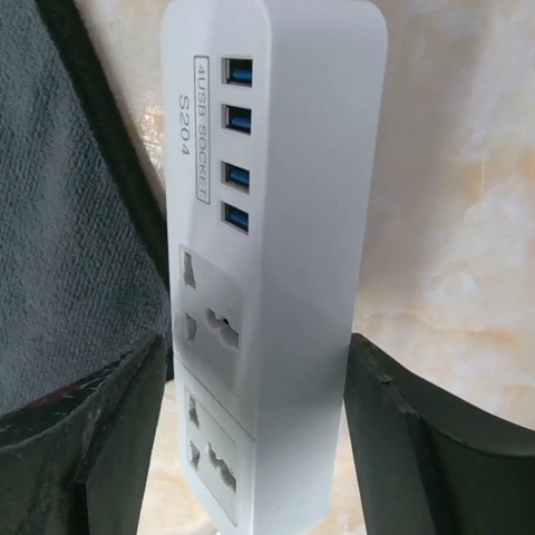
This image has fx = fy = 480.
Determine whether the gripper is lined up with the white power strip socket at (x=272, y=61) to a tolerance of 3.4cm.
No.

